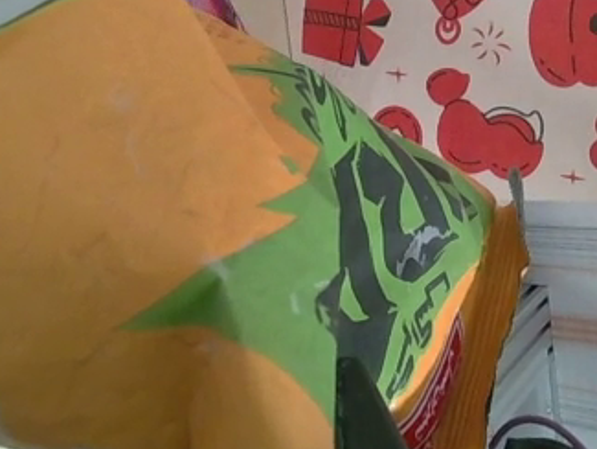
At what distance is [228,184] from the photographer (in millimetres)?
98

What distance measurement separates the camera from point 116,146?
0.314ft

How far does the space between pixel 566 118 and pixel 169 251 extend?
1.034 feet

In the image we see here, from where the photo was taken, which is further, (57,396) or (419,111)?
(419,111)

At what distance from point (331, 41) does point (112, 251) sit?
0.366 metres

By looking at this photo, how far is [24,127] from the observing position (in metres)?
0.095

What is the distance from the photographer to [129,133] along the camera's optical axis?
0.097 meters

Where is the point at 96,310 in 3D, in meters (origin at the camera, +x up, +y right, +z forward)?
(-0.010, -0.025, 0.090)

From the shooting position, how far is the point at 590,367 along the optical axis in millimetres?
817

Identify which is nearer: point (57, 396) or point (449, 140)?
point (57, 396)

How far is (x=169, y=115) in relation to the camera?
100 mm

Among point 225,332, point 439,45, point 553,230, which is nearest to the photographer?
point 225,332

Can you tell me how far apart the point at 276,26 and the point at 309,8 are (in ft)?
0.079

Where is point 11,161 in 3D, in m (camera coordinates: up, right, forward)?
(0.008, -0.037, 0.093)

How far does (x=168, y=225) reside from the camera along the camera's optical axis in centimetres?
9.3

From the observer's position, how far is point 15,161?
9.3 cm

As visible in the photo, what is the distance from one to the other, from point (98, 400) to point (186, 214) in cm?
2.5

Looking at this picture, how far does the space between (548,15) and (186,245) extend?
314 mm

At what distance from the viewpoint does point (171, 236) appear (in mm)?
92

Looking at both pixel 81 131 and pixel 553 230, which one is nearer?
pixel 81 131

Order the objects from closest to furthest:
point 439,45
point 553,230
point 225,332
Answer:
point 225,332
point 439,45
point 553,230

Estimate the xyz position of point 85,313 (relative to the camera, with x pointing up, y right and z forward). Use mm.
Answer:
(-11, -26, 90)
